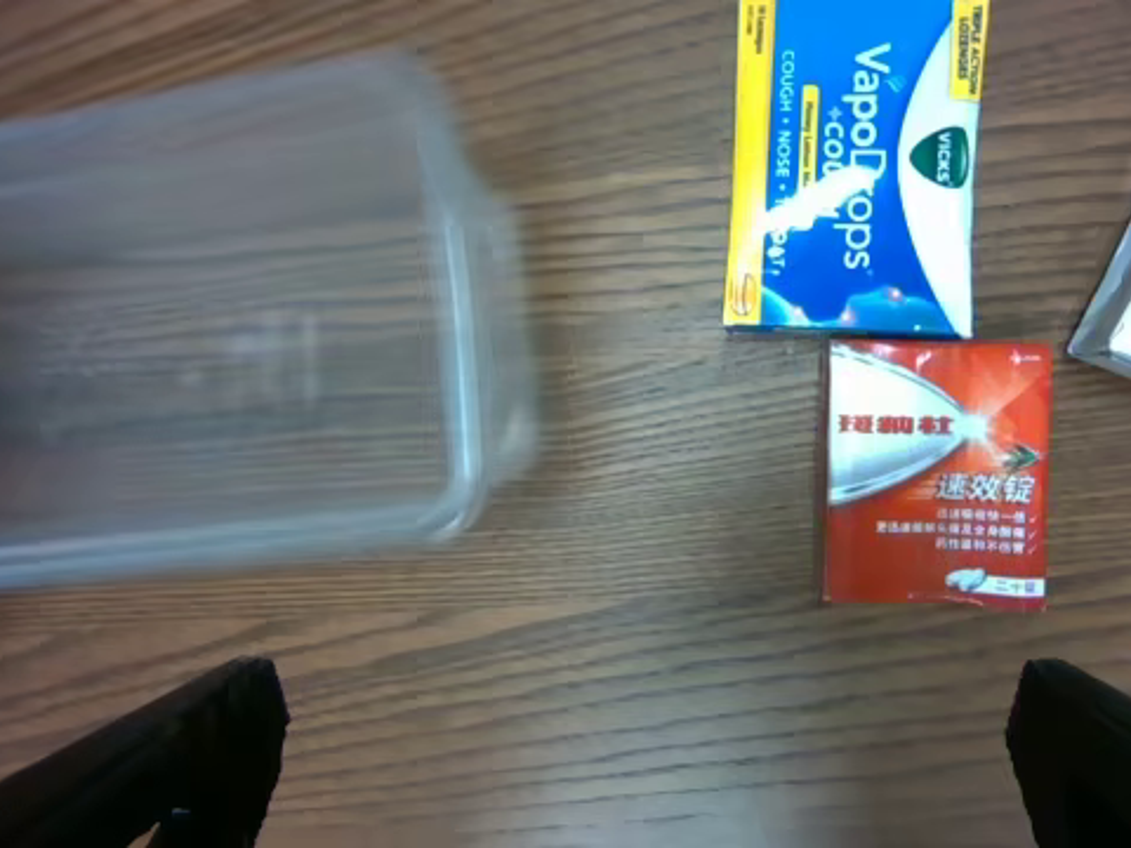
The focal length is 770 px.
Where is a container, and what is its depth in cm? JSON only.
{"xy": [210, 257], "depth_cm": 32.2}
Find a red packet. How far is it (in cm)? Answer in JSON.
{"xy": [938, 408], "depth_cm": 24.7}
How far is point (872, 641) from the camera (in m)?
0.284
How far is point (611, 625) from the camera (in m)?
0.300
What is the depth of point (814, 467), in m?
0.286
